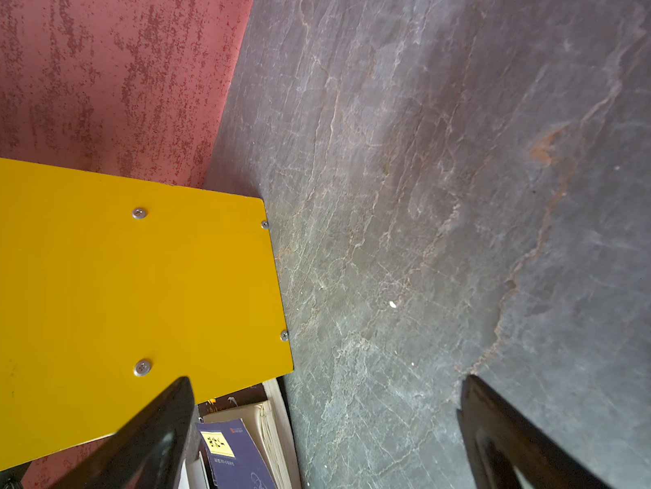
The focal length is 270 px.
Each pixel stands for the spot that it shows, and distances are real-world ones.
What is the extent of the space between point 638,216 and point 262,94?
37.9 cm

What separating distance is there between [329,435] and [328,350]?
2.80 inches

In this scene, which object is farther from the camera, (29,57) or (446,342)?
(29,57)

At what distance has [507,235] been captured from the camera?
155 millimetres

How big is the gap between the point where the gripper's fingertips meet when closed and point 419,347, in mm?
120

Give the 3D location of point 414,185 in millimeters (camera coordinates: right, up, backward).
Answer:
(64, 40, -198)

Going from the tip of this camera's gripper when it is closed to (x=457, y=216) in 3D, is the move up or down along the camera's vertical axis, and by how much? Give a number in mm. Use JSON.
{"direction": "up", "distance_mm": 65}

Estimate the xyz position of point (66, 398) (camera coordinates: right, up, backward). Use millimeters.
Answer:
(-174, -97, -185)

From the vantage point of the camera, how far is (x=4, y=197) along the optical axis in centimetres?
20.1

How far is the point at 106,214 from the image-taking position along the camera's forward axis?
0.240 m

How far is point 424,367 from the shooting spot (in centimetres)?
19.1

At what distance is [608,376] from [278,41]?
413 mm

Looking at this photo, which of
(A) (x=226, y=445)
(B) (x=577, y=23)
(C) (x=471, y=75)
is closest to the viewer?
(B) (x=577, y=23)

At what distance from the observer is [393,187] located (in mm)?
211

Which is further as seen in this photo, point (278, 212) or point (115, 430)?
point (278, 212)

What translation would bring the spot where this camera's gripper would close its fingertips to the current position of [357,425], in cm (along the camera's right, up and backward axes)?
(2.9, -9.3, -13.8)

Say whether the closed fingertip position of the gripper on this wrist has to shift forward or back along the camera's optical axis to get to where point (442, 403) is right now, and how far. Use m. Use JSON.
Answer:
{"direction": "forward", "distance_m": 0.085}

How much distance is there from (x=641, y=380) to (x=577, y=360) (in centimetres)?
2.0

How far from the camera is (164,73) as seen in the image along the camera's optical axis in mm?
426

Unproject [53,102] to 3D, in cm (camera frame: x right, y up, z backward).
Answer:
(-38.8, 18.9, -38.3)

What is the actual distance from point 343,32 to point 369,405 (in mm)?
310

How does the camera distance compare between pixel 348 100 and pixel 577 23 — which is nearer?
pixel 577 23

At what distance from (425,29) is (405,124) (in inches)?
2.43

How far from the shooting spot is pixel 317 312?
0.275m

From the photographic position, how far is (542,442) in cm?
6.7

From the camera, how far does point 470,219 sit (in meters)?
0.170

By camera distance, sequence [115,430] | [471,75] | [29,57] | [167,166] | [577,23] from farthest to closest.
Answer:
[167,166] → [29,57] → [115,430] → [471,75] → [577,23]
